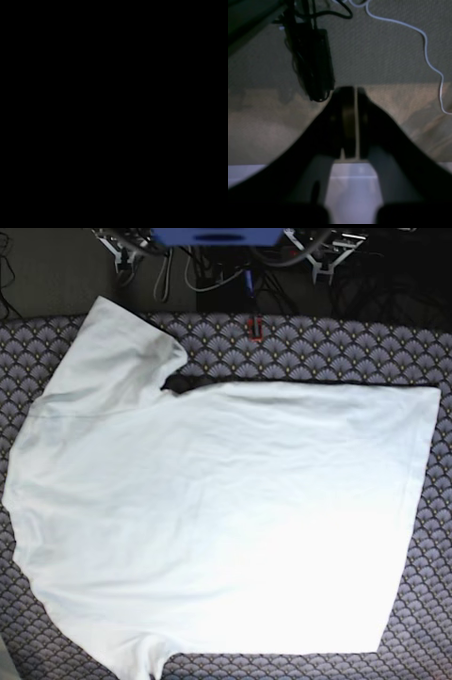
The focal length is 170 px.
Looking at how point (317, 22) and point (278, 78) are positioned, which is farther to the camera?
point (278, 78)

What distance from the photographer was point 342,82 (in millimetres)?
681

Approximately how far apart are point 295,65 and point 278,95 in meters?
0.165

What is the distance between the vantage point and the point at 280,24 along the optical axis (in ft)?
1.811

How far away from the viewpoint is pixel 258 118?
2.683ft

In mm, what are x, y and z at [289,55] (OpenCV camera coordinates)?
(-173, -199, 617)

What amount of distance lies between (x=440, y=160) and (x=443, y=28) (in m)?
0.813

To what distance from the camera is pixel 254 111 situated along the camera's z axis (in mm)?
792

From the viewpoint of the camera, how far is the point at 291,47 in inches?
23.39

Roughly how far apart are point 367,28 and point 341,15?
3.61 inches

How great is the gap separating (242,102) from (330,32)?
0.484 metres

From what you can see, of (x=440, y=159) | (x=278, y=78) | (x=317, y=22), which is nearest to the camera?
(x=317, y=22)

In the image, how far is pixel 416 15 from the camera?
51.3 cm

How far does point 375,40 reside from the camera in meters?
0.571

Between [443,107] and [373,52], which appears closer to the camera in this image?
[373,52]

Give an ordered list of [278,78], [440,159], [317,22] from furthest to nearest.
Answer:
1. [440,159]
2. [278,78]
3. [317,22]

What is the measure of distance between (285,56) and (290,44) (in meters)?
0.060

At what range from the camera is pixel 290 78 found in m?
0.676

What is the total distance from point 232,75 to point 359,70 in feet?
1.575

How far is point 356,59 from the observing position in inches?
24.29

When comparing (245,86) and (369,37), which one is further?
(245,86)

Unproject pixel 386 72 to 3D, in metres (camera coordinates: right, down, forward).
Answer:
(0.180, -0.151, 0.645)

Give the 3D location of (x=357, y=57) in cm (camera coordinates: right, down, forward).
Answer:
(6.4, -19.8, 61.2)
